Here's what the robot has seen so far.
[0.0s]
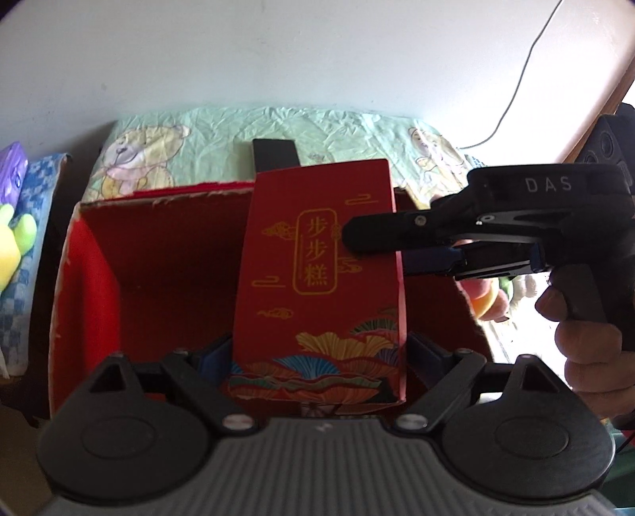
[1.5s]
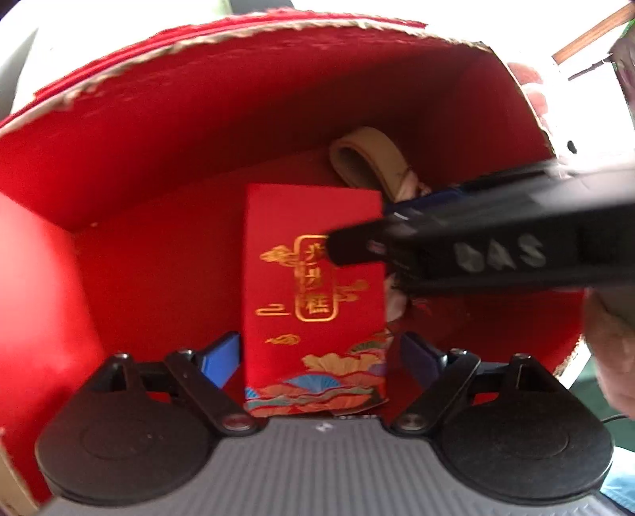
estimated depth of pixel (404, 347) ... 5.2 inches
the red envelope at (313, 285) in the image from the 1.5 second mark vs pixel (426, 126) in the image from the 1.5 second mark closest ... the red envelope at (313, 285) in the image from the 1.5 second mark
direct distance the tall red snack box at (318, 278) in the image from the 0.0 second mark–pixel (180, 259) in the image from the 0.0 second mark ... 7.3 inches
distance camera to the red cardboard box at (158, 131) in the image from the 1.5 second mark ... 4.1 inches
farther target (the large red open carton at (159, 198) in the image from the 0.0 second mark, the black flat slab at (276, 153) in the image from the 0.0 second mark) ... the black flat slab
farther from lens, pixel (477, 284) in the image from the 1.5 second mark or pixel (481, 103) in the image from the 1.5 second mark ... pixel (481, 103) in the image from the 1.5 second mark
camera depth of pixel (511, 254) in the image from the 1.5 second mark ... 2.6 inches
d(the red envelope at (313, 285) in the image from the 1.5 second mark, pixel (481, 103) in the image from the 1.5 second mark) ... 6.8 inches
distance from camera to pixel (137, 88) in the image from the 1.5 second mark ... 2.9 inches
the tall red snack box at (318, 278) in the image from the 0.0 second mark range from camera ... 5.3 inches
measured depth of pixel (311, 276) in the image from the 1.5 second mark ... 6.0 inches
